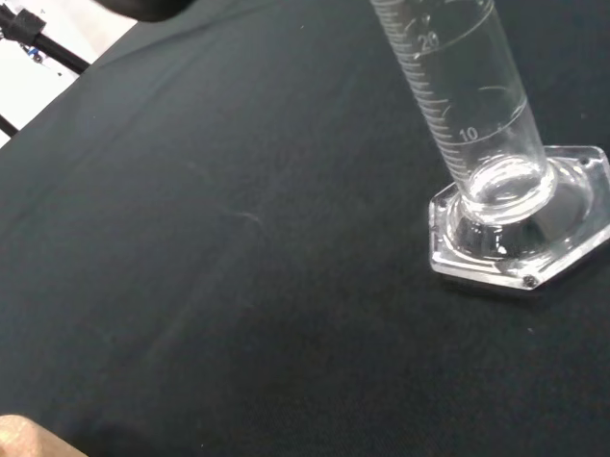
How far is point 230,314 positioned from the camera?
23.1 centimetres

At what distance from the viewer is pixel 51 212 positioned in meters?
0.416

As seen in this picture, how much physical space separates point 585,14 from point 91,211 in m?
0.297

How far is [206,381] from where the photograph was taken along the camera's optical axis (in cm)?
21.1

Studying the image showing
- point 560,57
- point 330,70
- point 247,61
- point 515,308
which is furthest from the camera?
point 247,61

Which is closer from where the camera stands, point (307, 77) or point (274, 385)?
point (274, 385)

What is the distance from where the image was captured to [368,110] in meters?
0.292

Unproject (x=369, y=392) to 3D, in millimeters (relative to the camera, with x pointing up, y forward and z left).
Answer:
(-48, 172, -19)

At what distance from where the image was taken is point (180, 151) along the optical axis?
37.7cm

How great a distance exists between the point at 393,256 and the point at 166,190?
181 millimetres

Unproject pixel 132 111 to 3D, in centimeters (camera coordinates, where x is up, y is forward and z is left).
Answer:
(9.8, 49.3, 14.4)

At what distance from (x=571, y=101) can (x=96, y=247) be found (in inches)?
9.95

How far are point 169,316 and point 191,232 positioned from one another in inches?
2.16

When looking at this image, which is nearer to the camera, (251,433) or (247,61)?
(251,433)

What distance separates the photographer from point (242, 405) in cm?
19.3

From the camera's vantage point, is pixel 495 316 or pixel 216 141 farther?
pixel 216 141

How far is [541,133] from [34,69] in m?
3.479

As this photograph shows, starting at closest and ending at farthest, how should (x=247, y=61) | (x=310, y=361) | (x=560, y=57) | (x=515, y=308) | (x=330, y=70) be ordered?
(x=515, y=308) → (x=310, y=361) → (x=560, y=57) → (x=330, y=70) → (x=247, y=61)

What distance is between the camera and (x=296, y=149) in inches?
11.80

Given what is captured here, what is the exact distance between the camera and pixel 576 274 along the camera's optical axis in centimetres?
16.5

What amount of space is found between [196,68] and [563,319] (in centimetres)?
39.5

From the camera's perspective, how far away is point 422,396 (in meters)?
0.162

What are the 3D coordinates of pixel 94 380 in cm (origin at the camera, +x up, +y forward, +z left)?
(-6.3, 24.5, 8.7)
